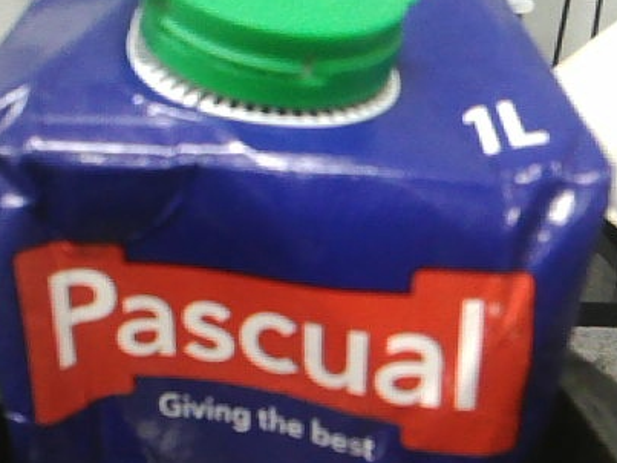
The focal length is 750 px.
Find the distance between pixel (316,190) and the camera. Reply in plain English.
Pixel (316,190) lies at roughly 0.07 m from the camera.
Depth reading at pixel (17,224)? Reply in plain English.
The range from the camera to pixel (17,224) is 0.07 m.
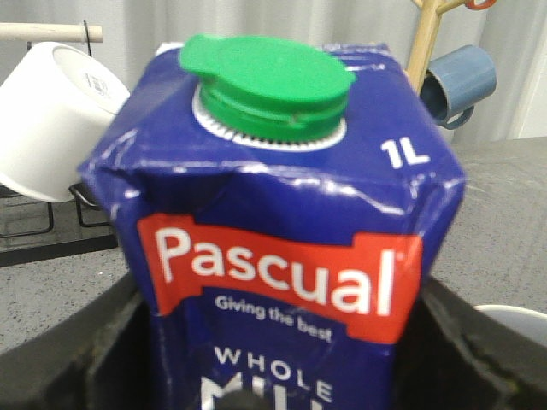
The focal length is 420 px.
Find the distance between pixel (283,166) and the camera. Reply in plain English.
Pixel (283,166) lies at roughly 0.07 m from the camera.
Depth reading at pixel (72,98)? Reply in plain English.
The range from the camera to pixel (72,98) is 0.28 m.
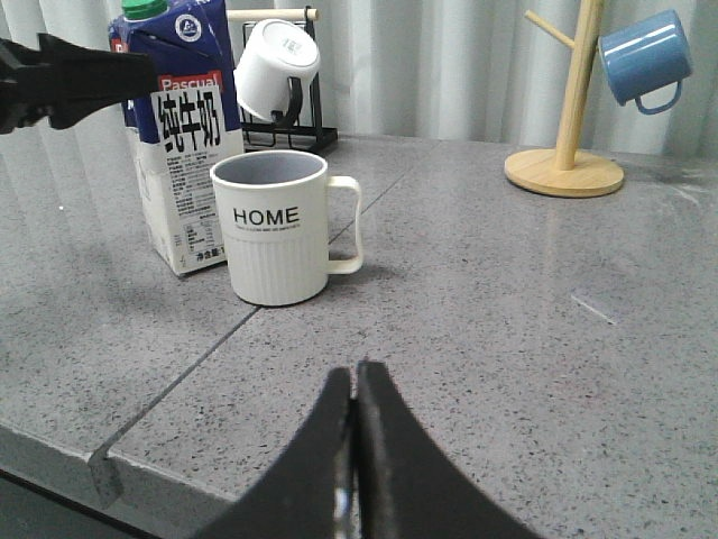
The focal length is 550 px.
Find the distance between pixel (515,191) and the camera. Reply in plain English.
Pixel (515,191) lies at roughly 0.60 m from the camera.
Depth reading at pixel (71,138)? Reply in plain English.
The range from the camera to pixel (71,138) is 0.85 m.
